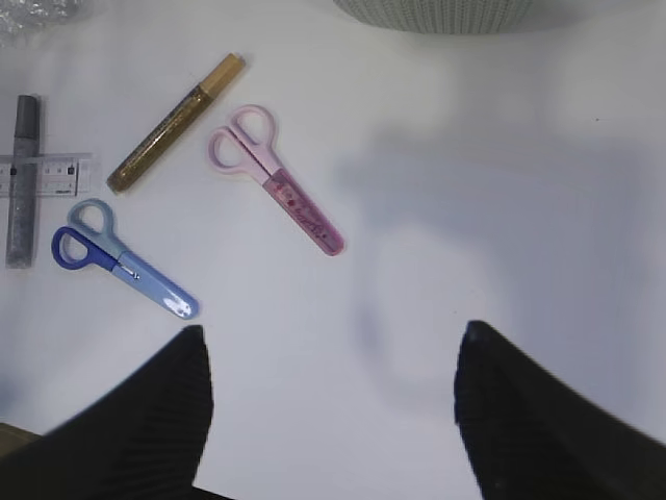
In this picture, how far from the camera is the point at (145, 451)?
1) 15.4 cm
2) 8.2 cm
2)

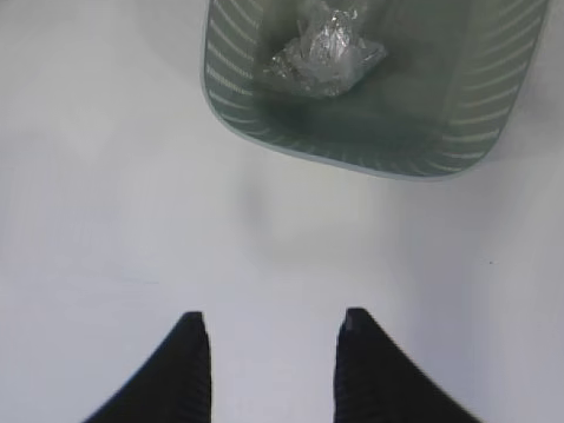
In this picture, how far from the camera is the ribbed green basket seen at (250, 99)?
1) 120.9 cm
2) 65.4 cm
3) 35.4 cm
3)

